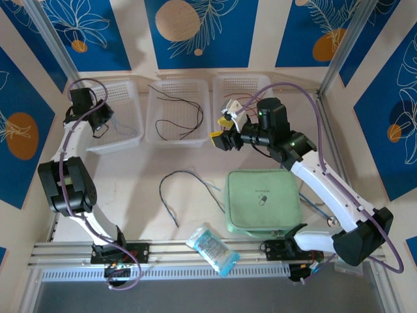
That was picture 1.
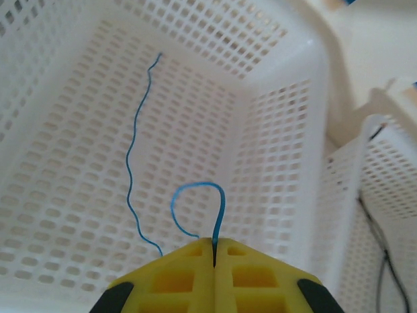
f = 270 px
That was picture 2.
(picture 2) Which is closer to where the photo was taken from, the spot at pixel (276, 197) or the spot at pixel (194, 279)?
The spot at pixel (194, 279)
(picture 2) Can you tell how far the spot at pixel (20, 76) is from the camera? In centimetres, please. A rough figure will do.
20 centimetres
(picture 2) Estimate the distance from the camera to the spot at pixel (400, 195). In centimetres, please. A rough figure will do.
37 centimetres
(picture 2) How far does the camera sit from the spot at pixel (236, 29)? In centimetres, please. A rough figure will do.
27 centimetres
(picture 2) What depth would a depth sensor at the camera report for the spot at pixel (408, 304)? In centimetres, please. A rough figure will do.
36 centimetres
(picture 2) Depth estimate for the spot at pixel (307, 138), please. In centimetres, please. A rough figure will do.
24 centimetres
